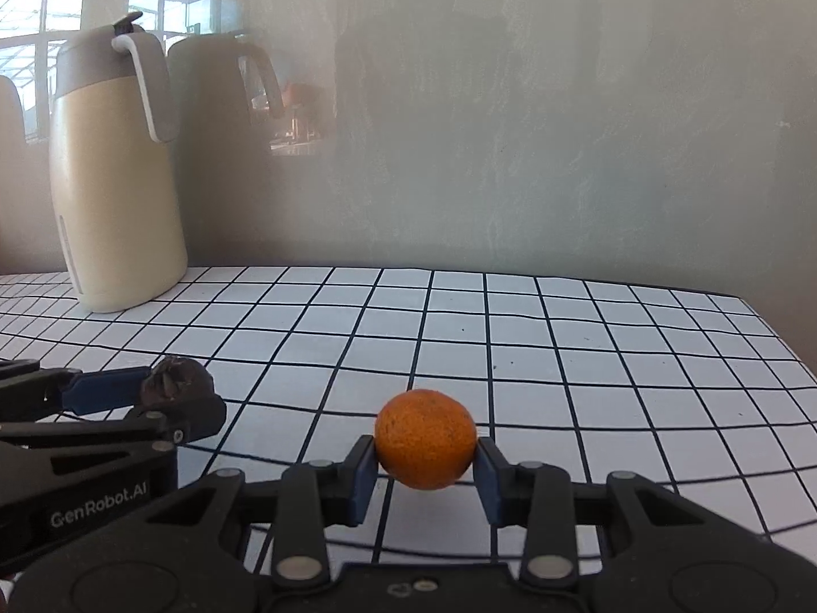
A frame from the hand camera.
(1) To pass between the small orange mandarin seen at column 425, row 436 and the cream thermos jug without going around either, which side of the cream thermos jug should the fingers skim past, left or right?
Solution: right
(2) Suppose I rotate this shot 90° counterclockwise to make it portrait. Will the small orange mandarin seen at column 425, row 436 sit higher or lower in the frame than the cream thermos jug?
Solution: higher
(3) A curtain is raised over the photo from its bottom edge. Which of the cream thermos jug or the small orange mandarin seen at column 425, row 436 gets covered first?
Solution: the small orange mandarin
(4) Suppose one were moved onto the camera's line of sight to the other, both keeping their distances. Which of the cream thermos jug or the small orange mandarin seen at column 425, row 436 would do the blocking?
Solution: the small orange mandarin
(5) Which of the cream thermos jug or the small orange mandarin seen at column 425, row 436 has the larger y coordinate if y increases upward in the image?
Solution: the cream thermos jug
